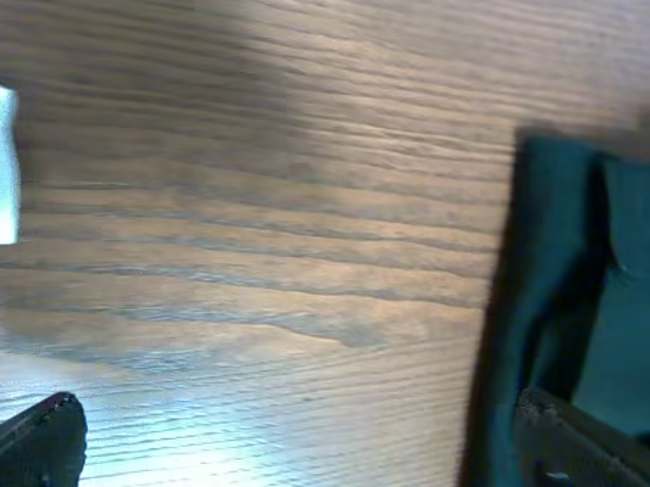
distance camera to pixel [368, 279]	213 mm.
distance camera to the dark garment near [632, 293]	214 mm.
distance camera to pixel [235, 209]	186 mm.
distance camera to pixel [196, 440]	178 mm.
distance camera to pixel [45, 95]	157 mm.
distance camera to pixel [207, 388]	180 mm.
